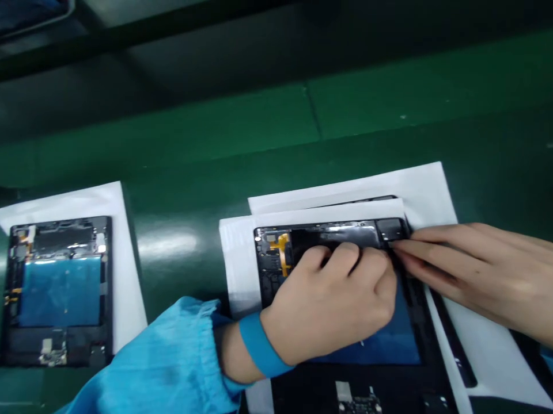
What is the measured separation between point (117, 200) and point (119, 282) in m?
0.140

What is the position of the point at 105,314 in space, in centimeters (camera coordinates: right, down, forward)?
(-21.2, 17.7, 20.6)

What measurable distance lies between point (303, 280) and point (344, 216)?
10.0cm

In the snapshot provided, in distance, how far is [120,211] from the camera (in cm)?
22.9

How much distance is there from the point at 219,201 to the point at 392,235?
199 millimetres

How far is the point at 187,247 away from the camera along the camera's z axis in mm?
222

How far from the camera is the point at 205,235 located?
22.4cm

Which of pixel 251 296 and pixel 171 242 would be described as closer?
pixel 251 296

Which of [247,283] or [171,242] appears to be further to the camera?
[171,242]

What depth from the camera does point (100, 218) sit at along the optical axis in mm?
230

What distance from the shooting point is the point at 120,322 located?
204mm

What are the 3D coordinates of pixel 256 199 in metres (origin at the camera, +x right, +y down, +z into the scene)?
(-0.025, -0.011, 0.221)

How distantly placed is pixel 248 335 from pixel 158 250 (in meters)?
0.164

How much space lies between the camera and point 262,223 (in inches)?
8.38

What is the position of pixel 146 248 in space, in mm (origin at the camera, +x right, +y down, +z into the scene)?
(-170, 72, 226)

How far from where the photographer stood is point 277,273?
0.660ft

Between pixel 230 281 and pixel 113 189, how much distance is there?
0.748 ft

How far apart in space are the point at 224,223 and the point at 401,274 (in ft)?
0.652

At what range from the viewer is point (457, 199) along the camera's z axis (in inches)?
9.26

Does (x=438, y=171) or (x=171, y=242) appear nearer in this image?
(x=438, y=171)

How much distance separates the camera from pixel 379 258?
0.157m
